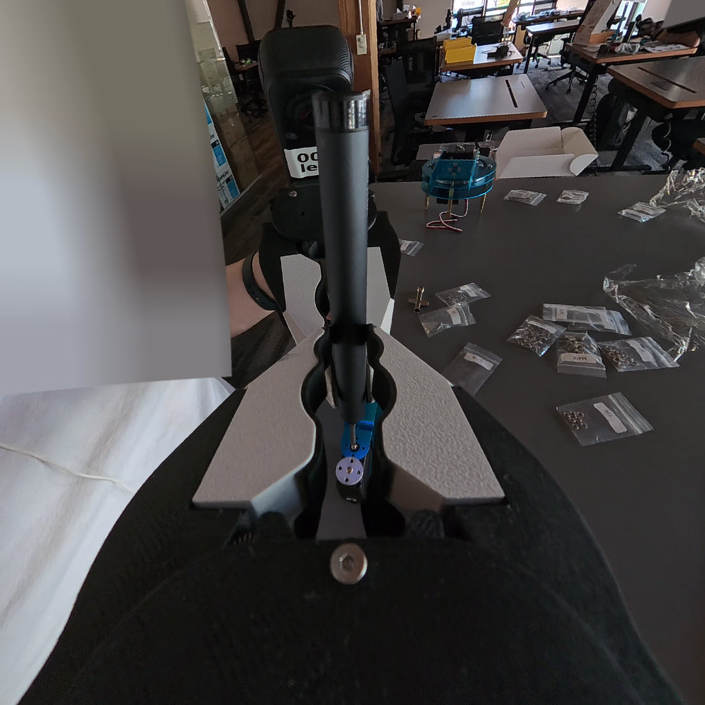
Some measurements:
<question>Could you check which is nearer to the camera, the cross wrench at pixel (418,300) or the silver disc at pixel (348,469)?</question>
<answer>The silver disc.</answer>
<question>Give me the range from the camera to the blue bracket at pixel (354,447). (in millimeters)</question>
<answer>~233 millimeters.</answer>
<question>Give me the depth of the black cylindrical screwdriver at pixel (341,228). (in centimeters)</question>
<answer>~10.1 centimeters.</answer>
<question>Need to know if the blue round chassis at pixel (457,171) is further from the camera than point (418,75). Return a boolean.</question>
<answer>False</answer>
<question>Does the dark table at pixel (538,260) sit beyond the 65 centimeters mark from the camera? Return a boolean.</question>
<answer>False</answer>
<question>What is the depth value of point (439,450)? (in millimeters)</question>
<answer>~74 millimeters.</answer>
